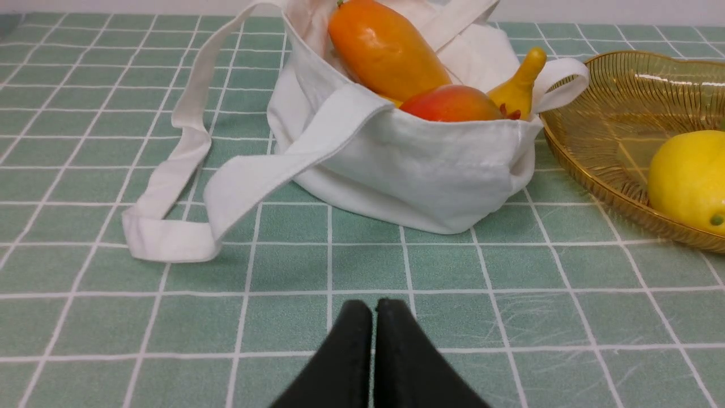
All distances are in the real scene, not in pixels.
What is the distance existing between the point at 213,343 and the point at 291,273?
59 mm

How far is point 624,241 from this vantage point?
1.101 ft

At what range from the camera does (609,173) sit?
386 mm

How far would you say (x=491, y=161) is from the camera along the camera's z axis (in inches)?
10.83

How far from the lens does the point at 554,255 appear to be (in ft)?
1.059

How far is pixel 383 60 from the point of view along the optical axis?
1.191 ft

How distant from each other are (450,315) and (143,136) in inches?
10.42

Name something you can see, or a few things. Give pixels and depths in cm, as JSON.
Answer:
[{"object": "white cloth bag", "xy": [419, 169], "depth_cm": 28.1}]

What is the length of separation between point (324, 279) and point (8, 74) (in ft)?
1.180

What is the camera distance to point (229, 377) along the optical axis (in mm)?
248

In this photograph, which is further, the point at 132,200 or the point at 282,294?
the point at 132,200

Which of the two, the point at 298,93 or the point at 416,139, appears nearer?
the point at 416,139

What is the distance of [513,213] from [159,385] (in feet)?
0.784

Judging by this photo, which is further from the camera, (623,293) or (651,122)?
(651,122)

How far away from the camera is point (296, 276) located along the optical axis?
296 millimetres

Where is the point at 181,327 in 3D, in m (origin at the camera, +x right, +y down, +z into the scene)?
(-0.095, 0.061, 0.266)

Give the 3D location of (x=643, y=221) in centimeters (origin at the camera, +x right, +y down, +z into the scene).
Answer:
(17.6, 0.7, 32.6)

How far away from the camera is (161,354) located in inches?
10.03
